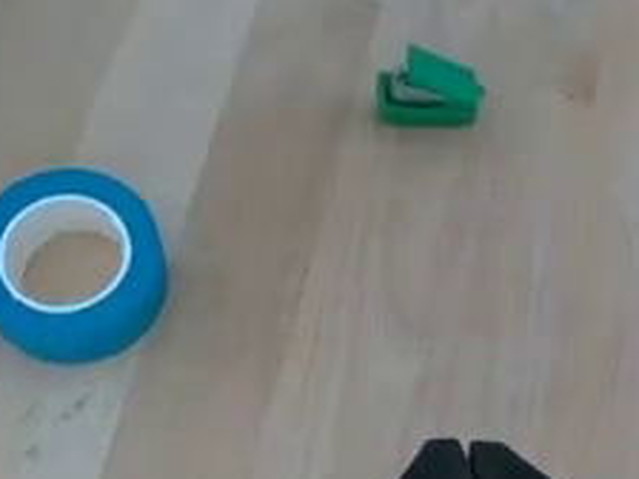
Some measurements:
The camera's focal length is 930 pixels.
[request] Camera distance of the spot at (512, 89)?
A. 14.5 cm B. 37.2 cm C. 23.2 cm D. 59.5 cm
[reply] B.
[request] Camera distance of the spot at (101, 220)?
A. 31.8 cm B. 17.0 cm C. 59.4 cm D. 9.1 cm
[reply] A.
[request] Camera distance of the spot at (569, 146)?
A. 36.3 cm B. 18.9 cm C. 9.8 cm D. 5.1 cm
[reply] A.
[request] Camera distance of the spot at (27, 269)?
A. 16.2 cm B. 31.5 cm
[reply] B.
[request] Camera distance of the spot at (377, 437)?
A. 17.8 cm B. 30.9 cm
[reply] B.
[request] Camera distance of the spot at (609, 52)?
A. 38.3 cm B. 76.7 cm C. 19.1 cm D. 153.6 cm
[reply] A.
